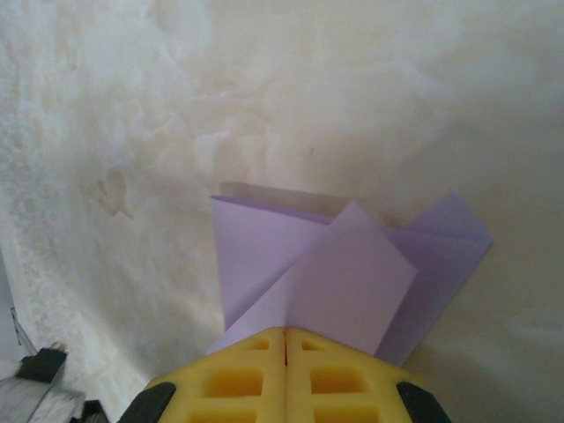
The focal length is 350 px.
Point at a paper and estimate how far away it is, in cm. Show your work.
Position in the image: (337, 278)
Endpoints: (348, 345), (353, 202)
Size in pixels = √((353 − 348)² + (345 − 202)²) = 143 px
True size ≈ 3.4 cm
Distance = focal length × true size / size in pixels = 350 × 3.4 / 143 = 8.3 cm
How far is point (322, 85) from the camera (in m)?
0.087
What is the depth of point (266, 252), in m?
0.098
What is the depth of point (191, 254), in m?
0.148
